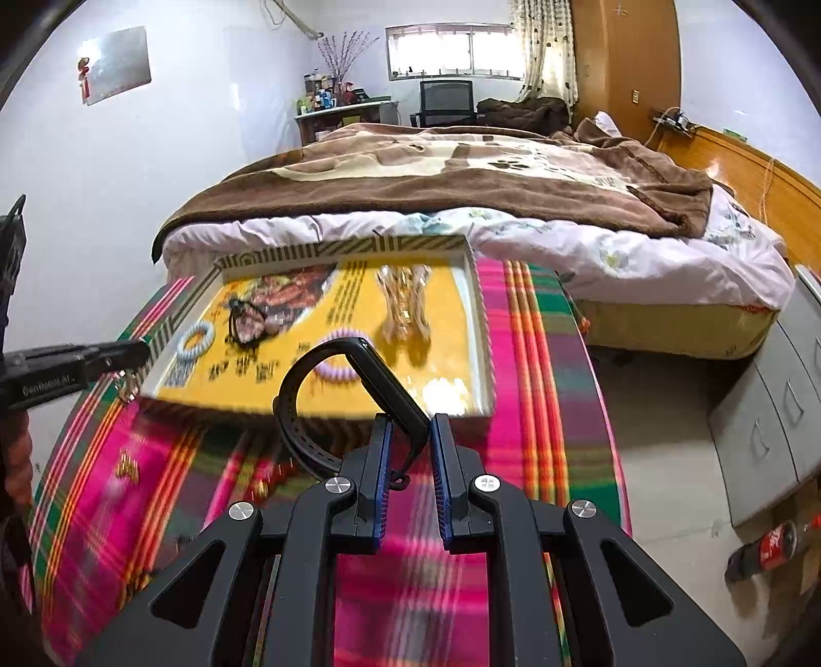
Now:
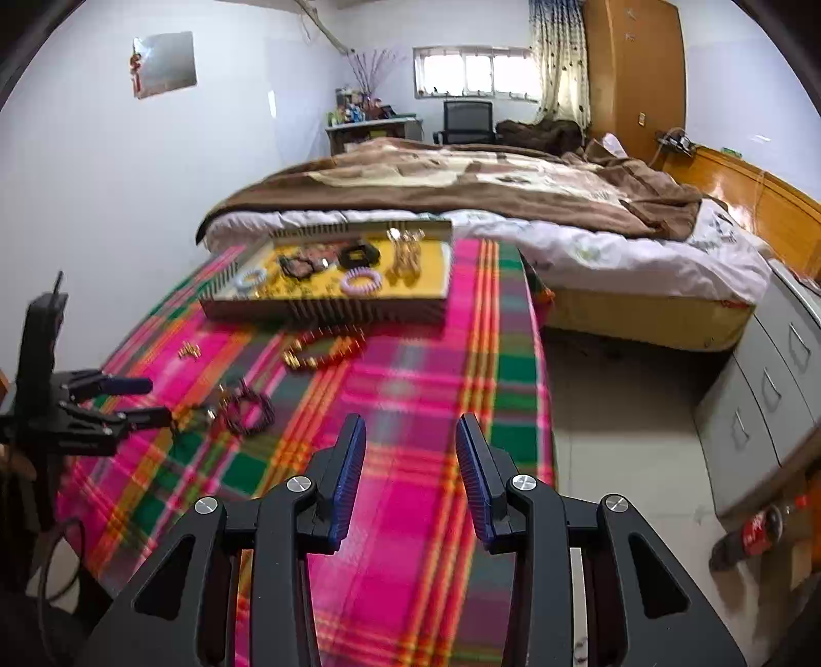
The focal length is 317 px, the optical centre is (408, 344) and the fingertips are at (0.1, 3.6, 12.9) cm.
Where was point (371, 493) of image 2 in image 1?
out of view
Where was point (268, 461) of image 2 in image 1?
out of view
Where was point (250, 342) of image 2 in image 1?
[197, 466]
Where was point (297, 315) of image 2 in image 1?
[252, 423]
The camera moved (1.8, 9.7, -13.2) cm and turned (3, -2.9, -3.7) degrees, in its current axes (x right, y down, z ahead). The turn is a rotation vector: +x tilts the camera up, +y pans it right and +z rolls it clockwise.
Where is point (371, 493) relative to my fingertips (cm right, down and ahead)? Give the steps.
In image 1: out of view, so can't triangulate
Depth by eye ≈ 19.5 cm
Right of the camera ≈ -2.5 cm
Down from the camera ≈ 10.0 cm
From the fingertips = (right, down, depth) - fingertips = (-2.5, 10.0, 19.5) - (0.1, 3.6, 12.9) = (-2.6, 6.4, 6.6) cm
If I closed now, would that point be between the fingertips? no
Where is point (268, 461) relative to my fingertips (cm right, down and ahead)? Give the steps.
In image 1: out of view, so can't triangulate
Depth by eye ≈ 21.5 cm
Right of the camera ≈ -10.8 cm
Down from the camera ≈ 9.0 cm
From the fingertips = (right, down, depth) - fingertips = (-10.8, 9.0, 21.5) - (0.1, 3.6, 12.9) = (-10.9, 5.4, 8.6) cm
If I closed now, would that point be between the fingertips? no
